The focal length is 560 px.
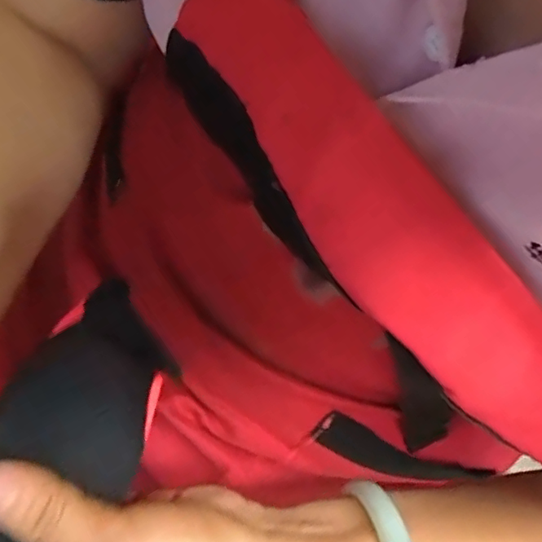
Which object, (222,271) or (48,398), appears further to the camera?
(222,271)

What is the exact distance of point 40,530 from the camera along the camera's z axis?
197mm

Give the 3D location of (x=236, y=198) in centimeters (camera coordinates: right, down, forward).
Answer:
(-1.8, -3.6, 27.6)

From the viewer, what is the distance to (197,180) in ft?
0.99

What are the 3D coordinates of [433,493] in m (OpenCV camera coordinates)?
(0.077, 0.108, 0.288)

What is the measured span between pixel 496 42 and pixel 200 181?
0.16 m

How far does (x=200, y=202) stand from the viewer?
304 mm

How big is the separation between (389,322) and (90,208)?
256 mm

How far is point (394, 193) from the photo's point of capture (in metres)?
0.20

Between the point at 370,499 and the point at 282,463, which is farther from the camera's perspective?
the point at 282,463

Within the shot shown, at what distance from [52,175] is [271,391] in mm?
179

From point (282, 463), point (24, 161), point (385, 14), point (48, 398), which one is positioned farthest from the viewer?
point (282, 463)

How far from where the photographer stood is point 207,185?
0.30 metres

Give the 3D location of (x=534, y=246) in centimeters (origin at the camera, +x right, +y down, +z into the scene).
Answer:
(8.2, -0.8, 18.8)

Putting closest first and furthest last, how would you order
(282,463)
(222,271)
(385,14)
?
(385,14), (222,271), (282,463)

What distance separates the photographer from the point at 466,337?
201mm

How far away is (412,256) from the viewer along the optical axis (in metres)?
0.20

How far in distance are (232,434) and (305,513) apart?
4.04 inches

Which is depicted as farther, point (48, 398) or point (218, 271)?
point (218, 271)

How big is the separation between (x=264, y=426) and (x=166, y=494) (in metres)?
0.10

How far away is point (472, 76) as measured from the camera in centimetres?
17.0

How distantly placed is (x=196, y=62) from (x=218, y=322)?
15.8 cm

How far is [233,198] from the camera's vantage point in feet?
0.92
